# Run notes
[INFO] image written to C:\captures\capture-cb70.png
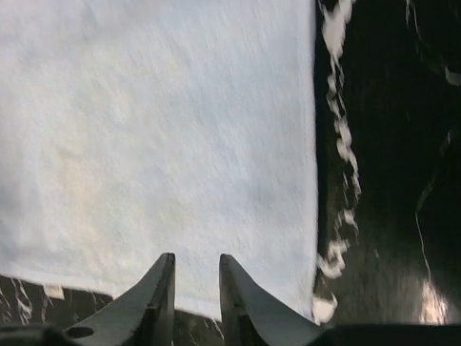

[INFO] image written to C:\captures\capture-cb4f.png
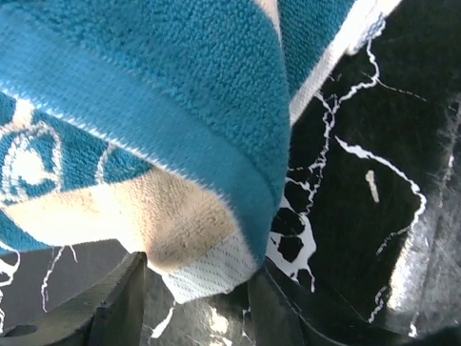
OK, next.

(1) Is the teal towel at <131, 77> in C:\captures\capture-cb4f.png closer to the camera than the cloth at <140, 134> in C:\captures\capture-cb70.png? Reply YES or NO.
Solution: YES
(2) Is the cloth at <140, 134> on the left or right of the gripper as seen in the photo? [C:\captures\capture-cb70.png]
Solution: Left
